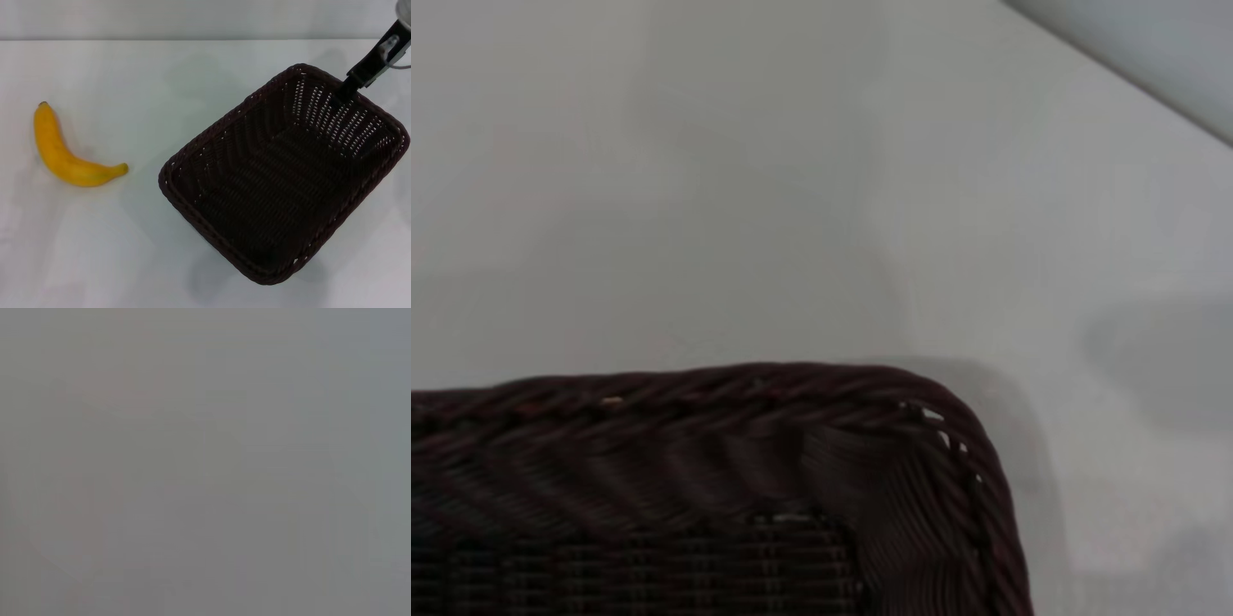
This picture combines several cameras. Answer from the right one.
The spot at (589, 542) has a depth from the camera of 0.33m.
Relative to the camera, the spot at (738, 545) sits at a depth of 0.33m.
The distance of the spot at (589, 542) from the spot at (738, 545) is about 0.06m.
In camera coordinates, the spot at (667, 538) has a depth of 0.33m.
